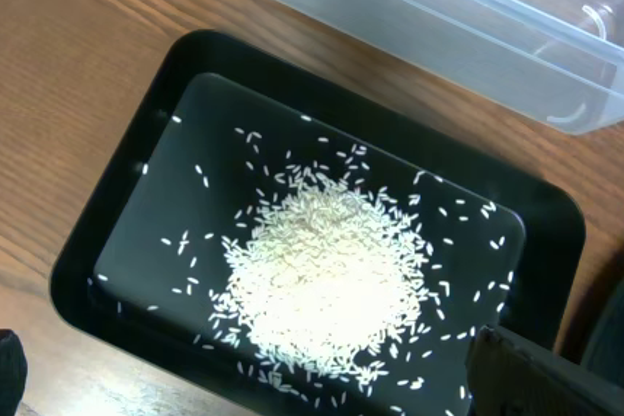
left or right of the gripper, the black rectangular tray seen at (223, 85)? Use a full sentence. In the photo, the black rectangular tray seen at (223, 85) is found to the left of the gripper.
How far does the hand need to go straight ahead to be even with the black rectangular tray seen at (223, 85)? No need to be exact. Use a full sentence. The remaining forward travel before the fingers are even with the black rectangular tray seen at (223, 85) is 24 centimetres.
